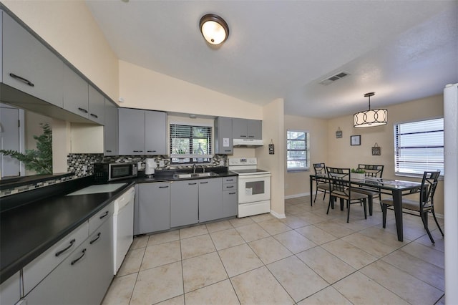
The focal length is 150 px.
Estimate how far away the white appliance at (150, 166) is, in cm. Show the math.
Opposite edges: (151, 157), (150, 175)
Physical span ≈ 31.5 cm
Span in pixels = sqrt((151 - 150)^2 + (175 - 157)^2) = 18 px
Distance from the camera = focal length * physical span / span in pixels = 150 * 31.5 / 18 = 262.5 cm
